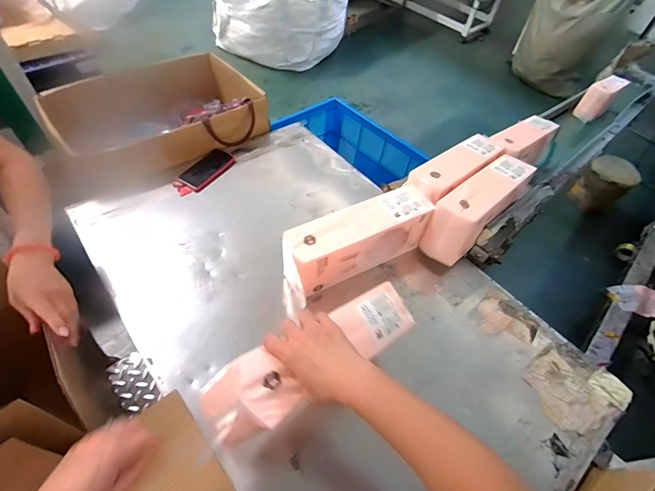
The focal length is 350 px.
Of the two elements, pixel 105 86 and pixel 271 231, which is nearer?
pixel 271 231

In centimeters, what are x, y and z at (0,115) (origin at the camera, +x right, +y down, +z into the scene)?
(-125.1, -49.7, 133.6)

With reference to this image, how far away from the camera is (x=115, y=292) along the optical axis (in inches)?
28.64

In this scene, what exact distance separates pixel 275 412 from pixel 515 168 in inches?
31.55

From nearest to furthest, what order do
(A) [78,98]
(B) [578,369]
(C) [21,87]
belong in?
(B) [578,369] → (A) [78,98] → (C) [21,87]

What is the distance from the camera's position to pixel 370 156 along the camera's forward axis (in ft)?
5.951

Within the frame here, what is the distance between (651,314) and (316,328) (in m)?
1.925

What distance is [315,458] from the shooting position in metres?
0.616

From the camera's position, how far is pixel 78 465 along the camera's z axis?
1.207 feet

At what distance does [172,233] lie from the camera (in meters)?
0.839

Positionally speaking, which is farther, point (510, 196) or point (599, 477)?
point (510, 196)

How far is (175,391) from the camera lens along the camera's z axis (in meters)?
0.614

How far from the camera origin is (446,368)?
2.239 feet

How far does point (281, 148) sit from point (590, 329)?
1.530m

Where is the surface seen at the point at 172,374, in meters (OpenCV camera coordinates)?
(-0.285, 0.237, 0.641)

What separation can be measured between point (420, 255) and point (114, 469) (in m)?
0.732

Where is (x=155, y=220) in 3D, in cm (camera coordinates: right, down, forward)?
(-41.9, -6.0, 84.9)

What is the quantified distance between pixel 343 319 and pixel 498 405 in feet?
1.213

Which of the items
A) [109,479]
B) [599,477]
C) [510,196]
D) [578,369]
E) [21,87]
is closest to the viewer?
[109,479]

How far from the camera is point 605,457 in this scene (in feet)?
3.574

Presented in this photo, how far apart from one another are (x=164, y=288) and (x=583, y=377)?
34.96 inches

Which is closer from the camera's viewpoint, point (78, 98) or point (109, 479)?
point (109, 479)

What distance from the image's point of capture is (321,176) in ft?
3.290
